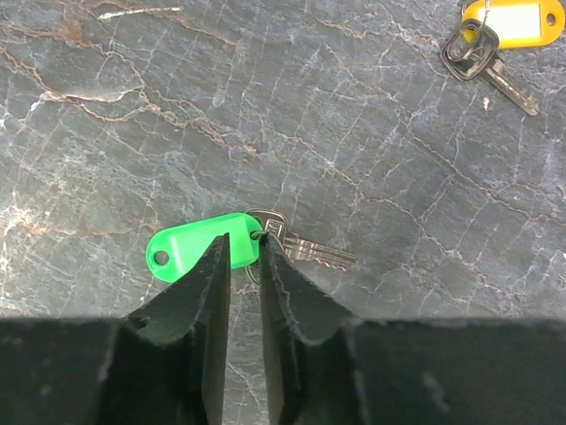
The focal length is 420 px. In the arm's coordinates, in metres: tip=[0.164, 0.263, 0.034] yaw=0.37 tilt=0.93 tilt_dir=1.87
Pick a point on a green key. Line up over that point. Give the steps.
Green key: pixel (177, 246)
Going straight down, the gripper lands at: (240, 240)
Offset right in the picture ≈ -0.024 m
Offset up in the picture ≈ -0.002 m
Picture right, in the arm's axes = (cos(yaw), sin(yaw)) = (cos(0.37), sin(0.37)) = (0.932, 0.362)
Picture up, in the arm's axes = (-sin(yaw), cos(yaw)) = (-0.362, 0.932)
Move = offset right × picture right + offset up × picture up = -0.024 × (0.932, 0.362) + (-0.002) × (-0.362, 0.932) = (-0.022, -0.011) m
Target = tip + move = (0.164, 0.263) + (-0.022, -0.011) = (0.142, 0.252) m
Length of the move = √((-0.022)² + (-0.011)²) = 0.025 m
Lined up to begin with (within 0.02 m)? 0.025 ≥ 0.02, so no
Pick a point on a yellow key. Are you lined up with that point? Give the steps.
Yellow key: pixel (527, 17)
Going straight down, the gripper lands at: (240, 240)
Offset right in the picture ≈ 0.127 m
Offset up in the picture ≈ 0.096 m
Picture right, in the arm's axes = (cos(yaw), sin(yaw)) = (cos(0.37), sin(0.37)) = (0.932, 0.362)
Picture up, in the arm's axes = (-sin(yaw), cos(yaw)) = (-0.362, 0.932)
Move = offset right × picture right + offset up × picture up = 0.127 × (0.932, 0.362) + 0.096 × (-0.362, 0.932) = (0.084, 0.135) m
Target = tip + move = (0.164, 0.263) + (0.084, 0.135) = (0.248, 0.398) m
Length of the move = √(0.084² + 0.135²) = 0.159 m
Lined up (within 0.02 m)? 0.159 ≥ 0.02, so no
